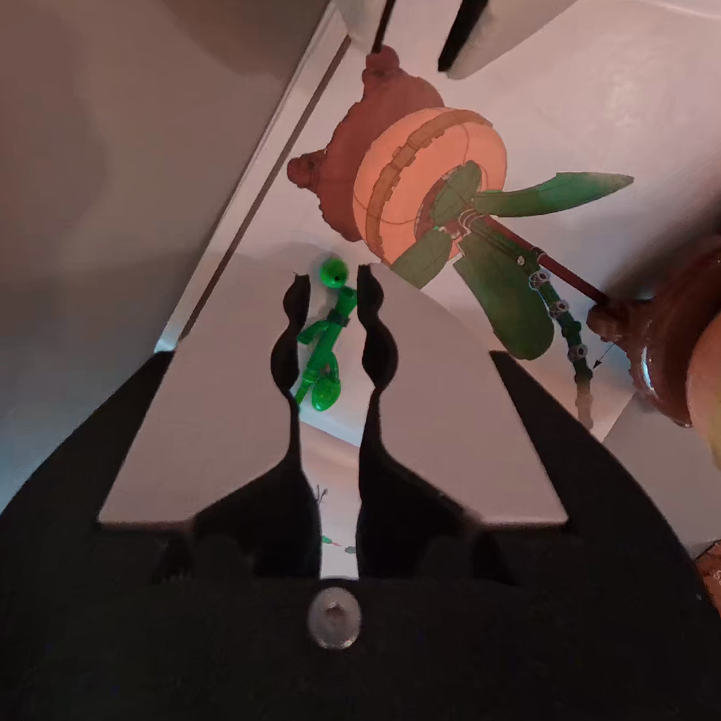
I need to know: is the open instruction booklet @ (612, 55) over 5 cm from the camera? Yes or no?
yes

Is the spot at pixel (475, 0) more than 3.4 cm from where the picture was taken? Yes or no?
yes

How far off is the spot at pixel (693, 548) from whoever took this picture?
~25.2 cm

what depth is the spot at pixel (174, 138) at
~12.8 cm

